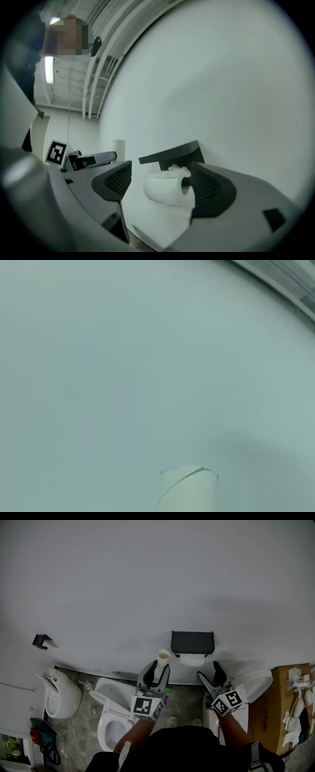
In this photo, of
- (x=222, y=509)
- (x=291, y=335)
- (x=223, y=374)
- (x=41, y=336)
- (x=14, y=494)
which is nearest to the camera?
(x=14, y=494)

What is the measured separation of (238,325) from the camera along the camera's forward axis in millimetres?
633

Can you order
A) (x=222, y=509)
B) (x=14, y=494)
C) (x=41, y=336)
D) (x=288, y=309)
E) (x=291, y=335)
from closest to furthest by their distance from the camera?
(x=14, y=494)
(x=222, y=509)
(x=41, y=336)
(x=291, y=335)
(x=288, y=309)

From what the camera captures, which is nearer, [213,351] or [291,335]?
[213,351]

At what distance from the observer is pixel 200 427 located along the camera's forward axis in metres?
0.323

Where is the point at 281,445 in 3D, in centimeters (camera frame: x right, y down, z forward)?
(32.2, 13.8, 37.4)

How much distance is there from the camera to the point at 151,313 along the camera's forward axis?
47.8cm

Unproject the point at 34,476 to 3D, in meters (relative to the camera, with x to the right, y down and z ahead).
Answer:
(-0.172, 0.110, 0.196)

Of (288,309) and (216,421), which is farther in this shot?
(288,309)

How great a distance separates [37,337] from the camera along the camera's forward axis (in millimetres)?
328

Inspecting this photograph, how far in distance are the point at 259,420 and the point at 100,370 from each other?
1.235 feet

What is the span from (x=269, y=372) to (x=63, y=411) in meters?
0.596

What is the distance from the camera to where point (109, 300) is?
0.457 m

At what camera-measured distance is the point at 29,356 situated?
30.0 cm

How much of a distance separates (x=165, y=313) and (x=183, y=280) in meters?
0.291

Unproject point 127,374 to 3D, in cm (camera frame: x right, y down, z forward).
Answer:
(-5.7, -2.3, 33.9)

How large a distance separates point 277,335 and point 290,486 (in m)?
0.708

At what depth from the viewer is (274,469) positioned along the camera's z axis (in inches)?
12.76

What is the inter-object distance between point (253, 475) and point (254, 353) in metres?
0.418

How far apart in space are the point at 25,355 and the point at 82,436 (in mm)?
193

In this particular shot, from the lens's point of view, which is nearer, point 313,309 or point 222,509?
point 222,509

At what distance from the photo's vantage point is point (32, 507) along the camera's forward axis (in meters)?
0.170

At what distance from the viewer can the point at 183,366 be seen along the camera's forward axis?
0.401 m
